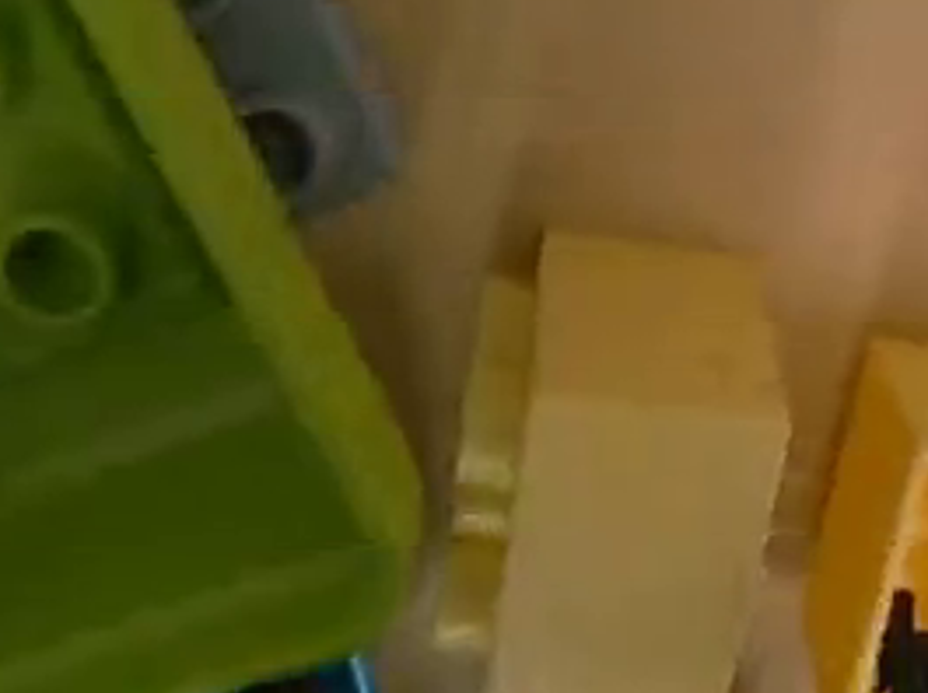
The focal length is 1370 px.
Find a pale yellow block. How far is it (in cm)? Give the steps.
Position in the image: (660, 418)
Opposite edges: (509, 555), (756, 587)
Apparent size = sqrt((756 - 509)^2 + (587 - 555)^2) = 249 px
Real size: about 1.9 cm
Depth = focal length * real size / apparent size = 1370 * 1.9 / 249 = 10.5 cm
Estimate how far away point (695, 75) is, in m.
0.123
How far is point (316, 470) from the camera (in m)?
0.099
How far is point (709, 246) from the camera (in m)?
0.129
